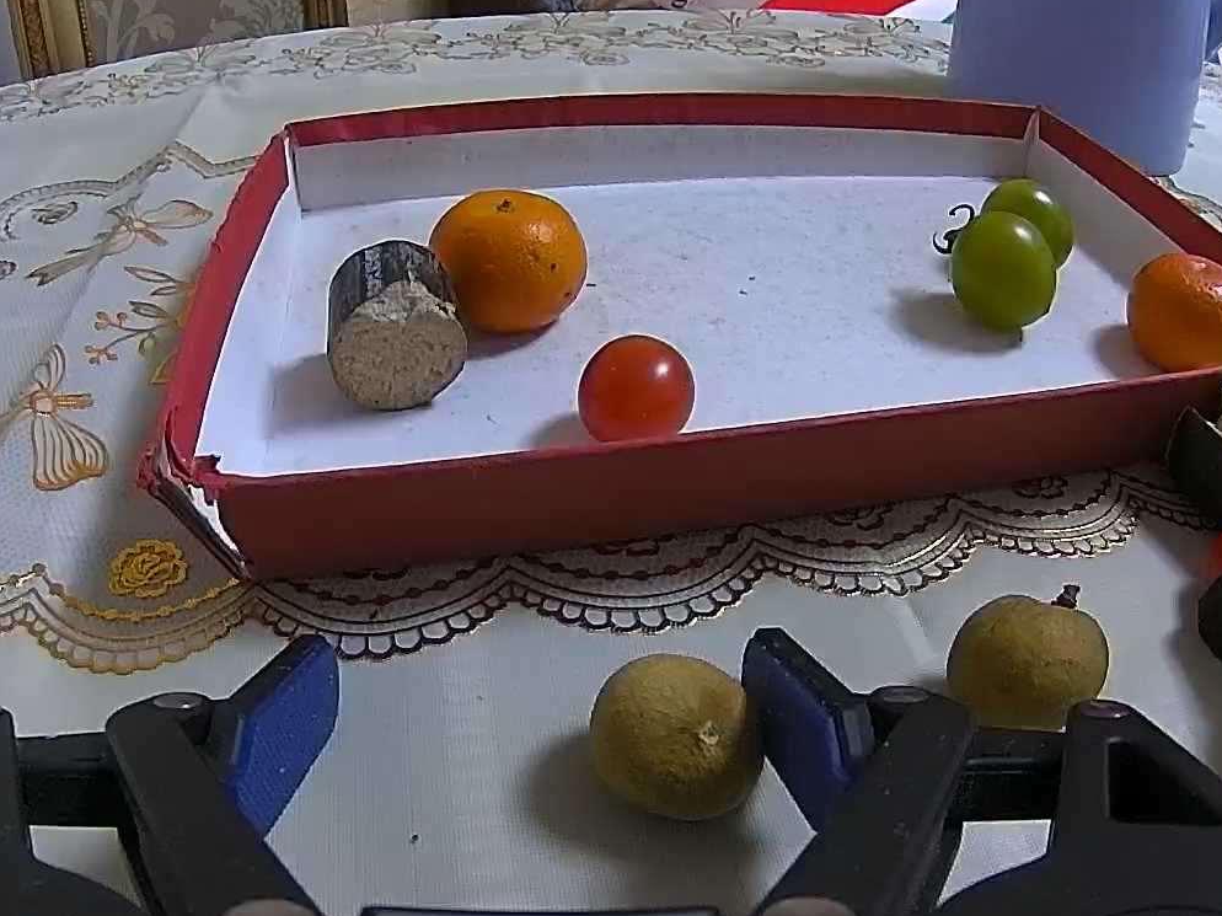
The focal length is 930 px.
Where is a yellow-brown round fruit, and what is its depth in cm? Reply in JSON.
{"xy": [675, 732], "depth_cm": 13.4}
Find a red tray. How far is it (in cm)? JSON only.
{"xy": [757, 232], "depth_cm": 30.6}
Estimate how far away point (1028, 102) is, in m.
0.402
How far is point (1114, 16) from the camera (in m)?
0.357
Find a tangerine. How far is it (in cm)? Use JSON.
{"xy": [512, 248], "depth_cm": 23.9}
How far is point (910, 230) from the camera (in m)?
0.310
